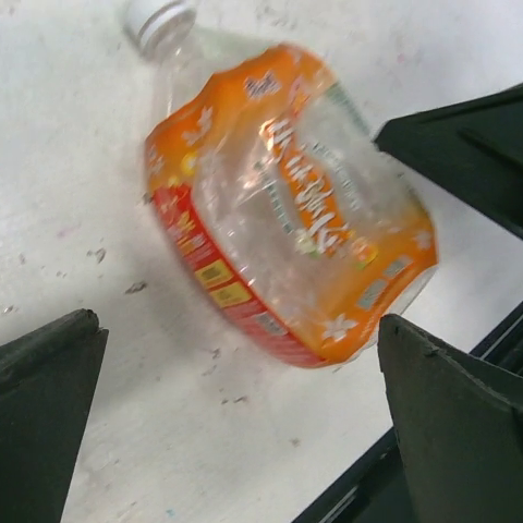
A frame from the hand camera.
Operator: From the camera's point of view, which way should the gripper move to reach the white cap located at (x=161, y=33), left or right?
Robot: left
Operator: To move the white cap located at (x=161, y=33) closer to the middle of the picture, which way would it have to go, right or left?
Robot: right
Operator: Treating the image as a 2D array with row 0 at the bottom, is the white cap located at (x=161, y=33) in a lower-numbered row than the bottle located at (x=295, y=222)?
Robot: no
